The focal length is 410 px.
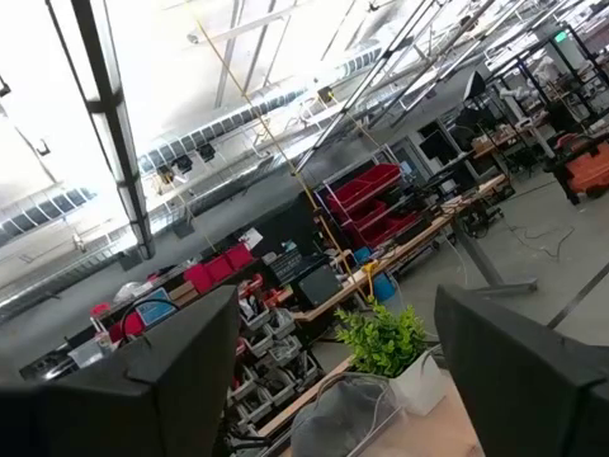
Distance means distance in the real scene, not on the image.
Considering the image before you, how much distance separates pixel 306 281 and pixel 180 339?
2.52 metres

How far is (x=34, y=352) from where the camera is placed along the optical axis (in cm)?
445.9

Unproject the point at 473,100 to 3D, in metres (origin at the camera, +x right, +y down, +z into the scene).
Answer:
(2.103, -1.584, 5.129)

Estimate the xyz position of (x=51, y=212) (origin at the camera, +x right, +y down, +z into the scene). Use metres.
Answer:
(-2.384, -0.149, 3.773)

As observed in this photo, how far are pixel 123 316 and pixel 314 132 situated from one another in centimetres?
345.2

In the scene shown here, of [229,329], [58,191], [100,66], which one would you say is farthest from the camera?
[58,191]

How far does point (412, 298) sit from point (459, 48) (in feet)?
10.86

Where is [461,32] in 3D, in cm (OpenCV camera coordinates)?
(189.4, -237.2, 498.7)

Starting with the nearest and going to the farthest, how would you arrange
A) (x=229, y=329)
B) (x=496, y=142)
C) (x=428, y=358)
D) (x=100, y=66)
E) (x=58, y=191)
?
(x=229, y=329), (x=428, y=358), (x=100, y=66), (x=58, y=191), (x=496, y=142)

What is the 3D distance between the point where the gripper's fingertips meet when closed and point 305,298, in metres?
2.49

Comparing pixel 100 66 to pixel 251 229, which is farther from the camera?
pixel 251 229

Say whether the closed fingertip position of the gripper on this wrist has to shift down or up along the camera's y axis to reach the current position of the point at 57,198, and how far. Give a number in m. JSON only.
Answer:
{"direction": "up", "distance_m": 0.297}

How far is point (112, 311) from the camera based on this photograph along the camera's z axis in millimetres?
2614

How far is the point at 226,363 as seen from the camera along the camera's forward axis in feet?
0.30

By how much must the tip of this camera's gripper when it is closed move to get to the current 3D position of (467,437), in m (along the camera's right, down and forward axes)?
(0.180, 0.221, 0.360)

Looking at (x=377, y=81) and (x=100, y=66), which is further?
(x=377, y=81)

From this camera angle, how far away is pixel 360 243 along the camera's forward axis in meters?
5.25

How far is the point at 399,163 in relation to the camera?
5243 mm

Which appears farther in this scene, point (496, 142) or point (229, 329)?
point (496, 142)

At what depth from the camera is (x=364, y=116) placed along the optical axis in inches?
206.15

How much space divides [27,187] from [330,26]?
336.3 centimetres

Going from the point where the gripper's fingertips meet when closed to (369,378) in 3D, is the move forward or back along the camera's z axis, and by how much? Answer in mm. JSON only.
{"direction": "forward", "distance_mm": 483}

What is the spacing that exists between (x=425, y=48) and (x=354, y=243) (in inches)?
102.04

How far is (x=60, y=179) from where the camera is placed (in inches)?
153.70

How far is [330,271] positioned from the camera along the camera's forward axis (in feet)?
8.66

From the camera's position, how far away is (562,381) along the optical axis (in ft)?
0.20

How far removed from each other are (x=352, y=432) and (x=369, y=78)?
196.79 inches
